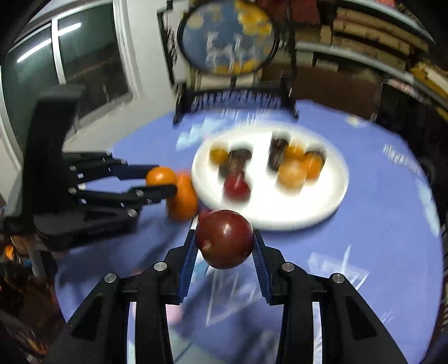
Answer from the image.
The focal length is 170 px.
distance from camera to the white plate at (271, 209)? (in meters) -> 0.228
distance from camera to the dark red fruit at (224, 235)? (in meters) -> 0.100
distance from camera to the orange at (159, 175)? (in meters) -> 0.177
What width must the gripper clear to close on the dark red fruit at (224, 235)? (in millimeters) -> 36
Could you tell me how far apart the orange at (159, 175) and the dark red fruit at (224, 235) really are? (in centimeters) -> 11.3
